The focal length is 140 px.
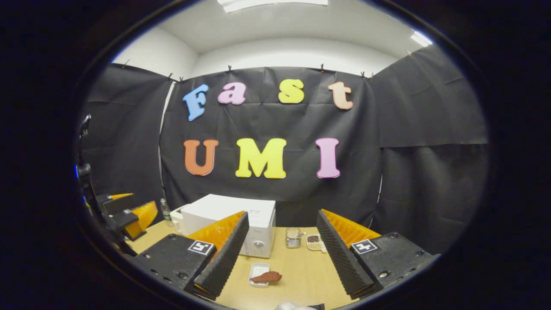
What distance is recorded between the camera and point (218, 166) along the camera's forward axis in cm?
96.6

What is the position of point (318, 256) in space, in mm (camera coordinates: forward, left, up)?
(486, -216, -579)

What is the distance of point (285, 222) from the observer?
3.027 feet

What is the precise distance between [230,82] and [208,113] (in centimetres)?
35.5

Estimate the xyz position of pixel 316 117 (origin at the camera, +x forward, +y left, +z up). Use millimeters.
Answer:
(908, -284, 296)

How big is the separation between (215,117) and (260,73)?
545 mm

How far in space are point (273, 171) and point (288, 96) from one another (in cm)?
63.2

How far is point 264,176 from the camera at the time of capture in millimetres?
966

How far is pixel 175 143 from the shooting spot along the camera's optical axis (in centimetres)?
95.9

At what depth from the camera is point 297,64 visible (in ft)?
3.123

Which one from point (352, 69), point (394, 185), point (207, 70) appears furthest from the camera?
point (207, 70)

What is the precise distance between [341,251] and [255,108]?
1034 mm

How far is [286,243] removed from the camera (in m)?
0.611

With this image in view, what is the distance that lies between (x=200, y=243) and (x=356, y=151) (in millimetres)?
1020

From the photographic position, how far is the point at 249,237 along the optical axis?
45.9 cm

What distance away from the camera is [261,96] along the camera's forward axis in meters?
0.953

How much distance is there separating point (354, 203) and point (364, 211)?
0.144 m

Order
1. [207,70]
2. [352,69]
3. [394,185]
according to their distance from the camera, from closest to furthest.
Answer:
[394,185] < [352,69] < [207,70]

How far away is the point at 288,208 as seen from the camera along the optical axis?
924 millimetres

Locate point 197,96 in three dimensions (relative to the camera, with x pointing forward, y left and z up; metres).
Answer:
(0.969, 0.690, 0.585)

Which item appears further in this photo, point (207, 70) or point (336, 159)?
point (207, 70)

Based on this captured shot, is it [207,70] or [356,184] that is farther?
[207,70]

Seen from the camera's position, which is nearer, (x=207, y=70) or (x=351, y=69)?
(x=351, y=69)
